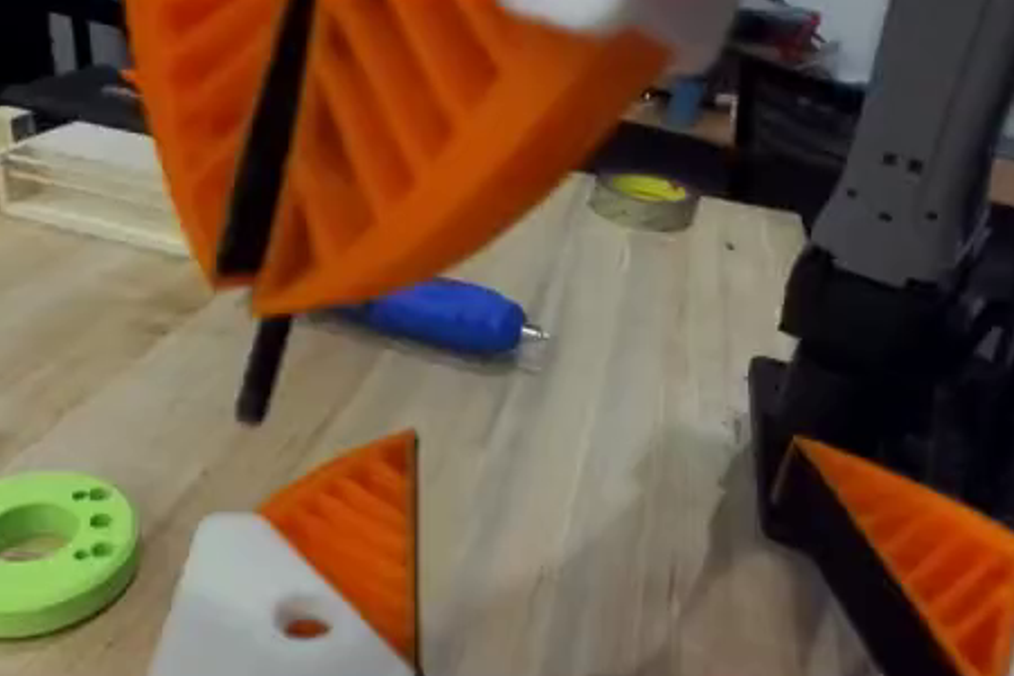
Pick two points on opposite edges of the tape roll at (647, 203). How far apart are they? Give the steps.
Physical span ≈ 9.9 cm
Edges: (593, 193), (693, 210)
Span in pixels = √((693 - 593)² + (210 - 193)²) = 101 px
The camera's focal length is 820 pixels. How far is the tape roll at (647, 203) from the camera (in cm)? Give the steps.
Depth = focal length × physical span / span in pixels = 820 × 9.9 / 101 = 80.4 cm
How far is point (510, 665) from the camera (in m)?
0.35
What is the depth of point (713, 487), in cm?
46.8
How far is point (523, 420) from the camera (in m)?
0.51
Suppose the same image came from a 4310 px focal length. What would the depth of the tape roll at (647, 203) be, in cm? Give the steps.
Depth = focal length × physical span / span in pixels = 4310 × 9.9 / 101 = 422.5 cm
